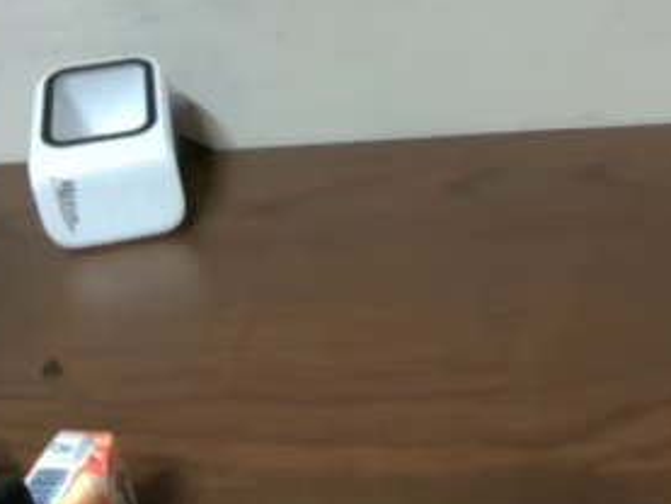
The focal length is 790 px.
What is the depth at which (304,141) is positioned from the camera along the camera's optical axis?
61.1 centimetres

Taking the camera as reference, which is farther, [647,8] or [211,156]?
[211,156]

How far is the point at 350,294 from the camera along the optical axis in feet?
1.40

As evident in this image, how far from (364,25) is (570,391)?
320 millimetres

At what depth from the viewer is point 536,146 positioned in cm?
55.7

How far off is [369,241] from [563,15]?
0.709 feet

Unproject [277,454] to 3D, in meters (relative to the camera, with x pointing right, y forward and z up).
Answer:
(-0.023, 0.334, -0.085)

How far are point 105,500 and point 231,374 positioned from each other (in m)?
0.12

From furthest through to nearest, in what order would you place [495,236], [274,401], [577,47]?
[577,47]
[495,236]
[274,401]

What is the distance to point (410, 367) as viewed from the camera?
0.37 m

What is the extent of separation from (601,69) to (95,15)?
14.29 inches

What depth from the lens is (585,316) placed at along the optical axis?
1.246 feet

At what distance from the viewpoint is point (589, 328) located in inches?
14.64

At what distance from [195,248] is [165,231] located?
0.084ft

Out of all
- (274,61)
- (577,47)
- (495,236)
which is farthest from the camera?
(274,61)

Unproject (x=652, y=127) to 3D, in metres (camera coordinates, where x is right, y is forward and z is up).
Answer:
(0.236, 0.560, 0.093)

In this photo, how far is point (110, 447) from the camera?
0.918 ft

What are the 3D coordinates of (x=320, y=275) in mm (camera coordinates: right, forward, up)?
(-7, 449, -13)

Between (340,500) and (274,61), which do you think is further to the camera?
(274,61)

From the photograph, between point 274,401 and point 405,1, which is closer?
point 274,401

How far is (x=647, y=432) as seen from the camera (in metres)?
0.31

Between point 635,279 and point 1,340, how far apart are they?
33.9cm

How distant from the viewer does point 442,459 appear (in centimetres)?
31.6
